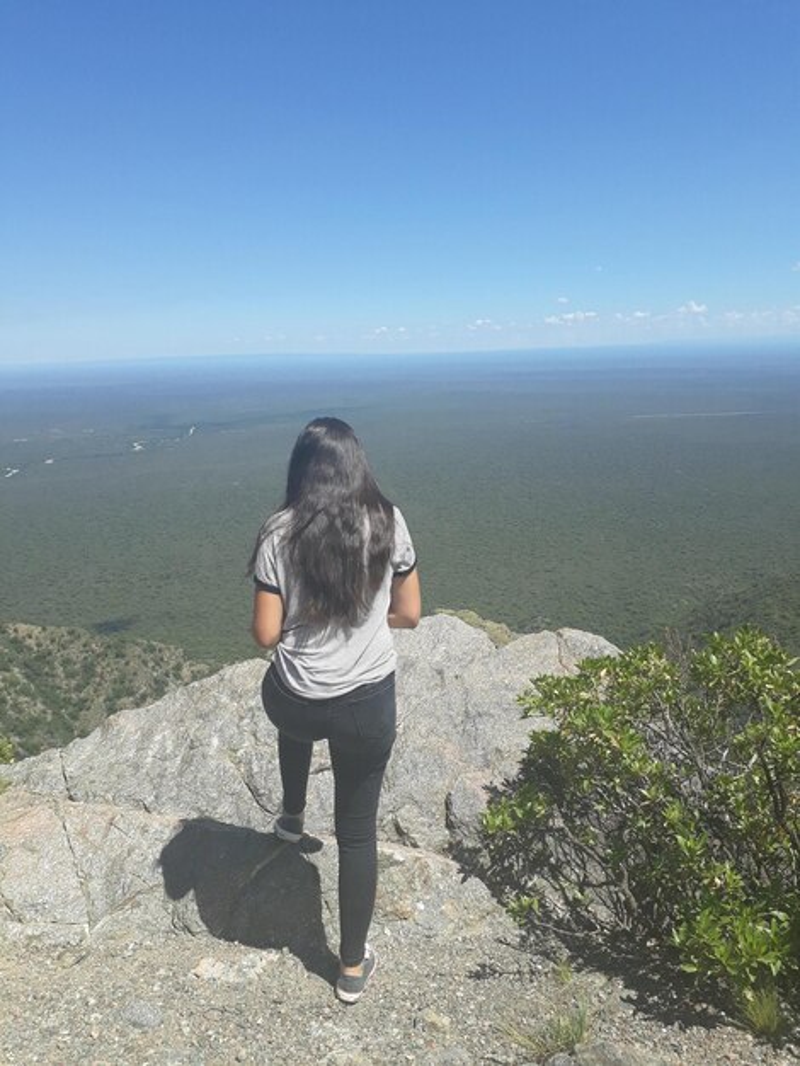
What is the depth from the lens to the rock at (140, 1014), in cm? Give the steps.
Edge pixels: (123, 1014), (162, 1014)
Physical size across the view ≈ 16.3 cm
Size in pixels = 162 − 123 = 39 px
Focal length ≈ 670 px
Depth = focal length × physical size / size in pixels = 670 × 16.3 / 39 = 280.0 cm
